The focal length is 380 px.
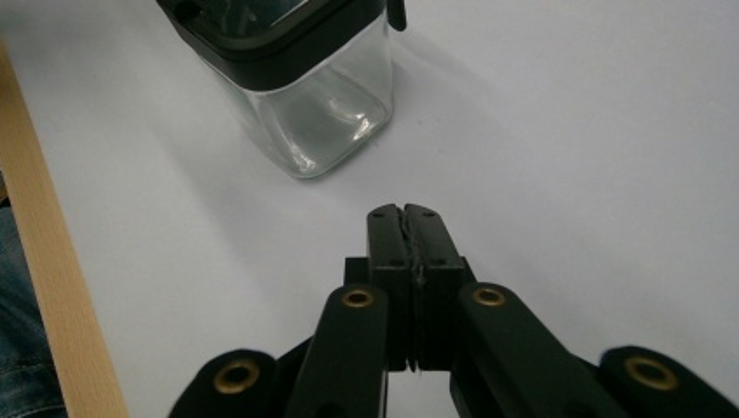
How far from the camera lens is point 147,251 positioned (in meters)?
0.188

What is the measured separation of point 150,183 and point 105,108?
2.98 inches

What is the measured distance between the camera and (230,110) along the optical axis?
0.227 meters

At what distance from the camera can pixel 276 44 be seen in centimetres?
12.3

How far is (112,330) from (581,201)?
224 mm

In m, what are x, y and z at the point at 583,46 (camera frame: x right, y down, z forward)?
(0.125, -0.095, 0.220)

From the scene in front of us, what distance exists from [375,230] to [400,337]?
0.027 m

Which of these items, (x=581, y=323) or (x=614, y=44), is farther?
(x=614, y=44)

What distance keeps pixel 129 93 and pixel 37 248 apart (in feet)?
0.355

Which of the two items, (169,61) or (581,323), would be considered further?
(169,61)

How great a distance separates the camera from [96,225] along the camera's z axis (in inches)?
7.85

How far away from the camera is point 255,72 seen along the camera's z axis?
12.8 cm

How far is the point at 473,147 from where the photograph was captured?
7.72 inches

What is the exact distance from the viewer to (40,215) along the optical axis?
20.7cm

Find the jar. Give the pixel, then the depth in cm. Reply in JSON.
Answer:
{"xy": [297, 79], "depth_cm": 13.7}

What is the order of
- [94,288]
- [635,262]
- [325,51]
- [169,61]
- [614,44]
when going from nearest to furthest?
[325,51] < [635,262] < [94,288] < [614,44] < [169,61]

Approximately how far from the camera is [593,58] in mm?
215

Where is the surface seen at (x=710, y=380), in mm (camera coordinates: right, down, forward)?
(125, 63, 138)
